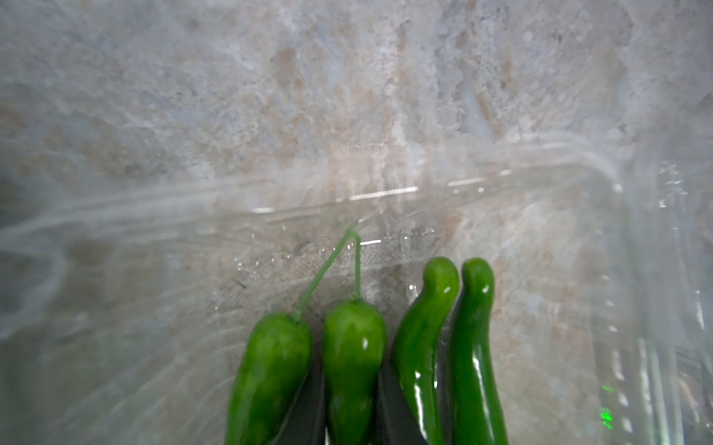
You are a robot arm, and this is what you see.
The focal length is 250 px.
sensor-to-spot at 578,322 distance - 0.110 meters.
the spot at 316,137 depth value - 0.094 meters.
the spot at 567,85 camera range - 0.110 meters.
